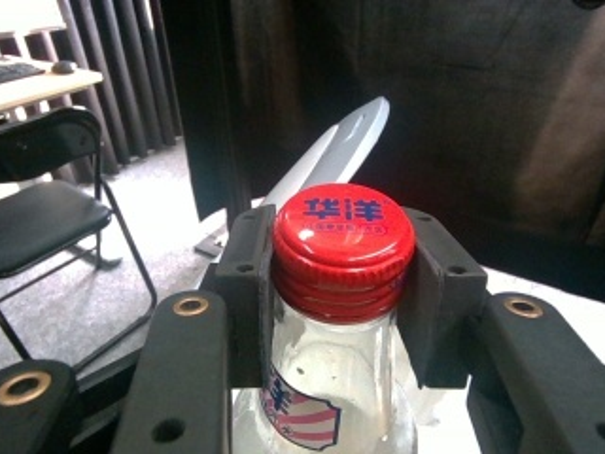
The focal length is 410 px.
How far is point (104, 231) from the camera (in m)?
1.826
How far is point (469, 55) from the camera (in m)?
1.086
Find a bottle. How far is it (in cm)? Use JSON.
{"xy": [329, 407], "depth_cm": 9.4}
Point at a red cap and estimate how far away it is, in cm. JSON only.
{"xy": [343, 231], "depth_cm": 9.0}
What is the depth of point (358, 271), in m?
0.081
